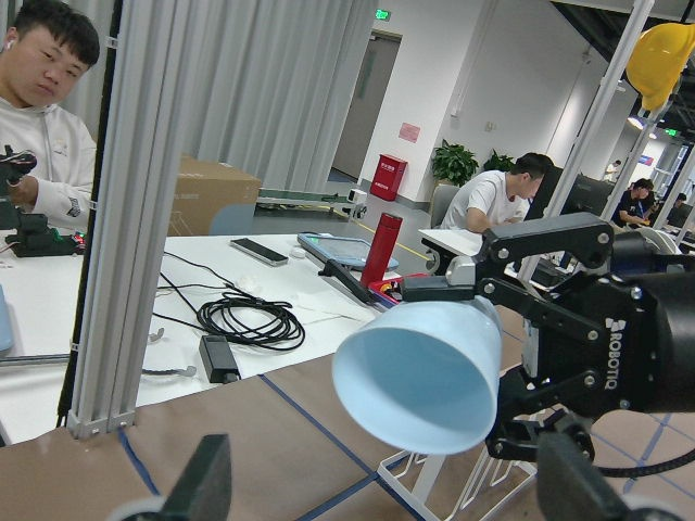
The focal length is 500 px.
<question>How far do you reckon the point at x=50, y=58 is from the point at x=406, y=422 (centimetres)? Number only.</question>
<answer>137.4</answer>
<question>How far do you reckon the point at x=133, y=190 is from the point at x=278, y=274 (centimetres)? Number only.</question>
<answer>90.0</answer>
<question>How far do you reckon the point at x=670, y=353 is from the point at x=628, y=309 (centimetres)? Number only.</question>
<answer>3.0</answer>
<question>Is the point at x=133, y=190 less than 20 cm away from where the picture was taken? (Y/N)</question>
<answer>N</answer>
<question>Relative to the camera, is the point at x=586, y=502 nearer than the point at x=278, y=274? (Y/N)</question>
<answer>Y</answer>
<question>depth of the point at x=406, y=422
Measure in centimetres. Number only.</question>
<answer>30.2</answer>
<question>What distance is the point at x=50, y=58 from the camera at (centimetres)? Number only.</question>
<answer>125.4</answer>
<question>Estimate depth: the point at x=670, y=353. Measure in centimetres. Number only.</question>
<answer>26.5</answer>
